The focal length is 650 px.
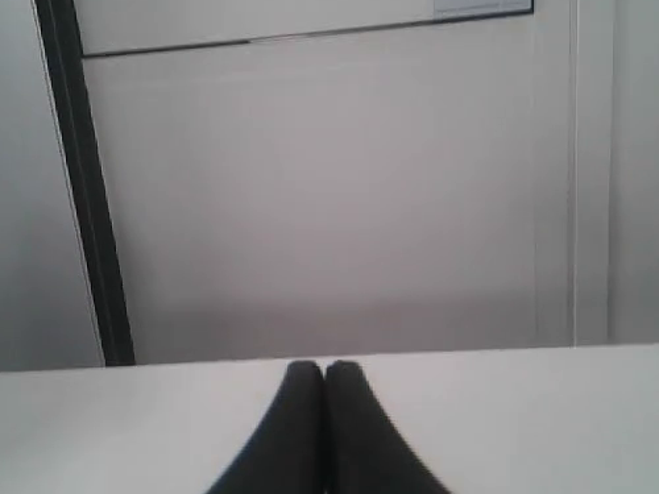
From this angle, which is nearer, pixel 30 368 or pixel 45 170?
pixel 45 170

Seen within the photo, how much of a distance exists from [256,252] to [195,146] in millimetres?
215

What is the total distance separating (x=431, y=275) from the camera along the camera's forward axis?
1149 mm

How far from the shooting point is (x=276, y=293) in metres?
1.18

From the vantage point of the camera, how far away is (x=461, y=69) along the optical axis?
106.0 cm

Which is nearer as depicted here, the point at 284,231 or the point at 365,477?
the point at 365,477

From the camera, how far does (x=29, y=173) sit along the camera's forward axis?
1065 millimetres

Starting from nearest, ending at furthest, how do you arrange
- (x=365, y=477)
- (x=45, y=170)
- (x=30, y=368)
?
1. (x=365, y=477)
2. (x=45, y=170)
3. (x=30, y=368)

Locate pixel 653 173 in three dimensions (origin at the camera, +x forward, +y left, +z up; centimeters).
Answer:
(106.8, -52.2, 12.0)

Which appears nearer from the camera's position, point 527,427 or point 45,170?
point 527,427

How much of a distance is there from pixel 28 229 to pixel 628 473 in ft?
3.15

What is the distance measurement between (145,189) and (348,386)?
3.653ft

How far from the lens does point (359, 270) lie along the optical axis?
115.8 centimetres

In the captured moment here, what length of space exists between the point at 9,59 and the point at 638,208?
104.0 centimetres

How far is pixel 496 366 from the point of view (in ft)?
2.25

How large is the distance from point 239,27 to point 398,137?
325mm

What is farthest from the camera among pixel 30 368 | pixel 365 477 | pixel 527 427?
pixel 30 368

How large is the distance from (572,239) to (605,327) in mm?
169

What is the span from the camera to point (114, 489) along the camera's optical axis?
0.56 m

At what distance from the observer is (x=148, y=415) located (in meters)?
0.69

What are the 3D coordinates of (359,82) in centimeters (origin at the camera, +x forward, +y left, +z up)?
(108.0, -4.9, 27.5)

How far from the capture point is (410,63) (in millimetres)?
1065

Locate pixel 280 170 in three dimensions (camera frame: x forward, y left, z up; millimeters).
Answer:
(1129, 87, 134)
